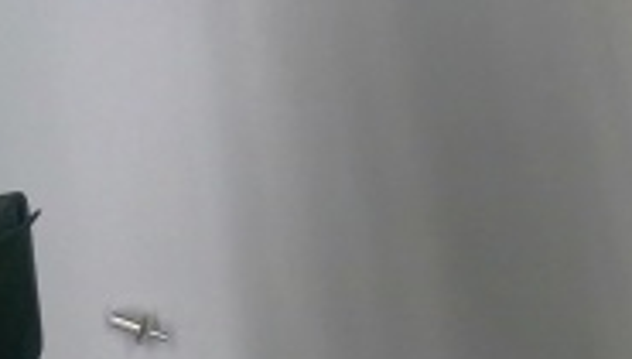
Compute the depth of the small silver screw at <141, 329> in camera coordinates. The small silver screw at <141, 329> sits about 20.7 centimeters away.
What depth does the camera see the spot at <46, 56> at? The spot at <46, 56> sits about 21.2 centimeters away.
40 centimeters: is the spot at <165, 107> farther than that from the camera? Nope.
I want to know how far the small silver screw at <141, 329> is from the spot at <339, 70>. roughly 9.6 centimeters
